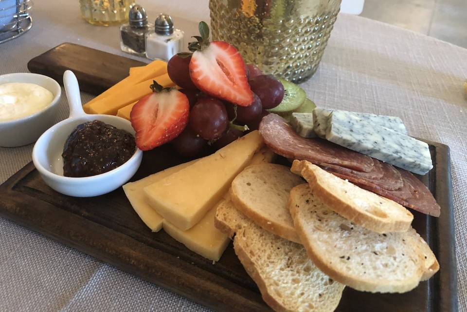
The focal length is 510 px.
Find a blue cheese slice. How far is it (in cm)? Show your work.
Position in the image: (378, 142)
Endpoints: (328, 122), (432, 164)
Apparent size = √((432 - 328)² + (164 - 122)²) = 112 px
Real size ≈ 6.3 cm
Depth = focal length × real size / apparent size = 510 × 6.3 / 112 = 28.7 cm
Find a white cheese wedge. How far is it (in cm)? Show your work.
Position in the image: (201, 182)
Endpoints: (159, 213), (261, 137)
Apparent size = √((261 - 159)² + (213 - 137)²) = 127 px
Real size ≈ 6.8 cm
Depth = focal length × real size / apparent size = 510 × 6.8 / 127 = 27.3 cm
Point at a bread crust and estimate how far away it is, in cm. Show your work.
Position in the image: (348, 207)
Endpoints: (291, 169), (404, 231)
Apparent size = √((404 - 291)² + (231 - 169)²) = 129 px
Real size ≈ 6.1 cm
Depth = focal length × real size / apparent size = 510 × 6.1 / 129 = 24.1 cm
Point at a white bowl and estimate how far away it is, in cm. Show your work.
Position in the image: (57, 144)
Endpoints: (63, 74), (98, 194)
Apparent size = √((98 - 63)² + (194 - 74)²) = 125 px
Real size ≈ 7.0 cm
Depth = focal length × real size / apparent size = 510 × 7.0 / 125 = 28.6 cm
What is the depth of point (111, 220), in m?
0.269
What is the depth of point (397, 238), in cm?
25.6
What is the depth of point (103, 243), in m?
0.257
